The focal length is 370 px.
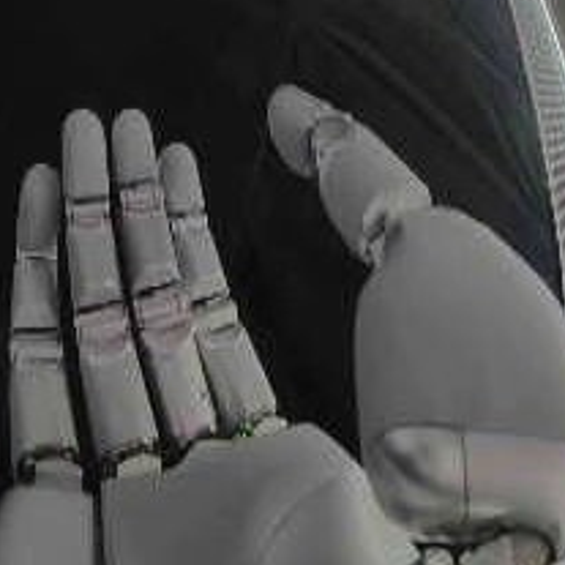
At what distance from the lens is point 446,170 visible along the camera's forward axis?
1130 mm

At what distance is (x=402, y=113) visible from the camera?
105.7 cm

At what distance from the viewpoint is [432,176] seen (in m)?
1.068

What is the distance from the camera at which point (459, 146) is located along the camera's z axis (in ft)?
3.958

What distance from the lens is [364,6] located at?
40.67 inches

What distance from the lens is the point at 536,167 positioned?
1582 millimetres

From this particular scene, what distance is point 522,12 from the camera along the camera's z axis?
190.7 centimetres
